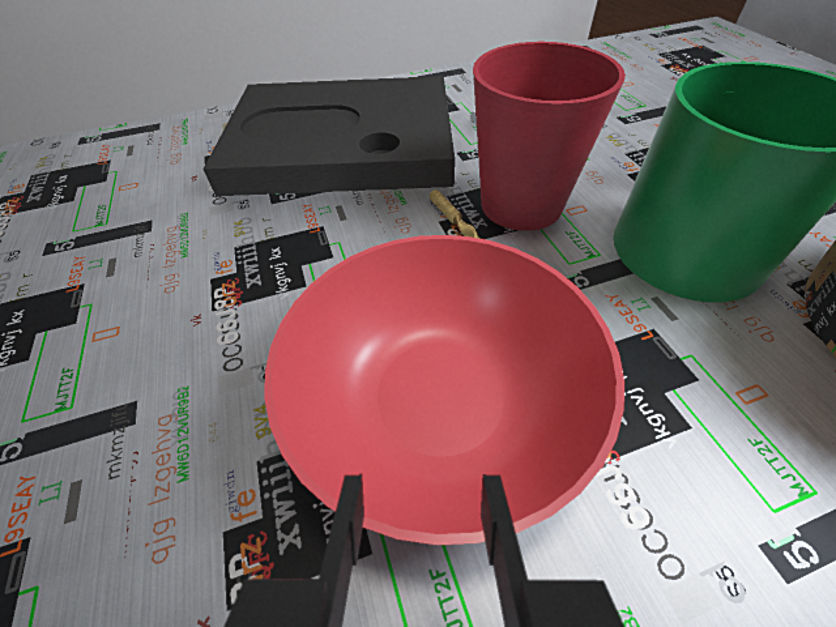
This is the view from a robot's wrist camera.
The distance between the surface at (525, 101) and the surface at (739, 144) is 96 mm.
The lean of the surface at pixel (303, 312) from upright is 25 deg.
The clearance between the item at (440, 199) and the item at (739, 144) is 79 mm.
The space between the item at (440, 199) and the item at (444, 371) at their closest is 43 mm.
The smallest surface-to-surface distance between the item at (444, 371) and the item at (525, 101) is 58 mm.
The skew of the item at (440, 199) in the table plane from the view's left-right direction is 62 deg.
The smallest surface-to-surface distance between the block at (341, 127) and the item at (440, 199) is 13 mm.
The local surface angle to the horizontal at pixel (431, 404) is 0 deg.
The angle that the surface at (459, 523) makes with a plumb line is 29 deg.
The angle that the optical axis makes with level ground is 51 deg.
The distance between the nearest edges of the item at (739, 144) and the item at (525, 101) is 24 mm.
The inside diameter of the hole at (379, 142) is 31 mm.
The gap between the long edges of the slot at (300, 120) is 51 mm.
